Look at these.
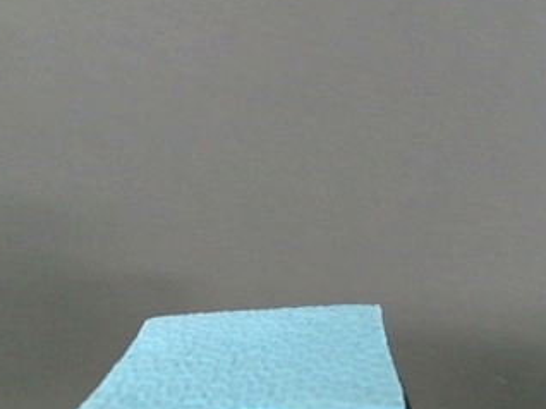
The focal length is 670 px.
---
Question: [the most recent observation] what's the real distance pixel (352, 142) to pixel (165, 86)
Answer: 9.2 cm

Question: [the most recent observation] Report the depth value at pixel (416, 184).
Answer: 31.2 cm

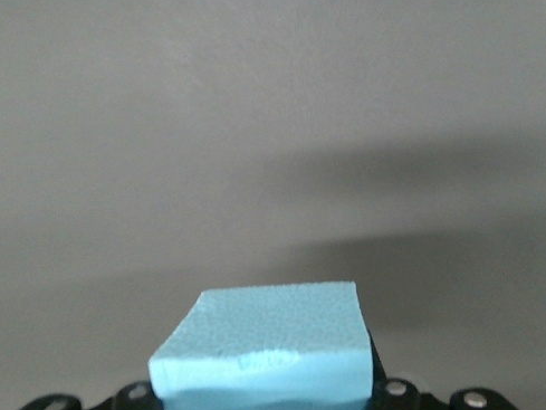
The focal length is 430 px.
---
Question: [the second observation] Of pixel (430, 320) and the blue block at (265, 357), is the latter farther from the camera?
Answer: no

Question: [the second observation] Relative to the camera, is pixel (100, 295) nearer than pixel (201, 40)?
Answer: no

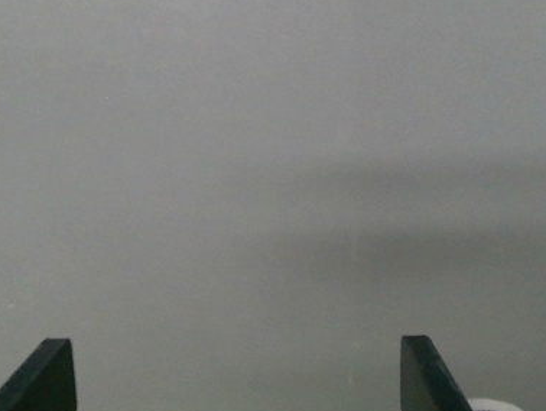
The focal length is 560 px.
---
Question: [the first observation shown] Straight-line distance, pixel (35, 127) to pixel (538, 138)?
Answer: 23.9 cm

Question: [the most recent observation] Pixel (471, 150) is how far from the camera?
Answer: 55.6 cm

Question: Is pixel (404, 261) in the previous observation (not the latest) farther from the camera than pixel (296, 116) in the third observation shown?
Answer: no

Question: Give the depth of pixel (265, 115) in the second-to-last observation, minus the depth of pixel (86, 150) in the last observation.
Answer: -31.4 cm

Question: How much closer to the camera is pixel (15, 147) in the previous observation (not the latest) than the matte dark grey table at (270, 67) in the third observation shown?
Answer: 26.2 cm

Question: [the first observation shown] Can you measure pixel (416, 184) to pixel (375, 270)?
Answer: 4.6 cm

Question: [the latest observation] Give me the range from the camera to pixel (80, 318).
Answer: 62.1 cm

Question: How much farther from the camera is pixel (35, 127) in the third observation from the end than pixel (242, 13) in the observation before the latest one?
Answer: 8.5 cm

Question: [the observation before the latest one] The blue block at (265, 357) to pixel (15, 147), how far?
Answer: 23.6 cm

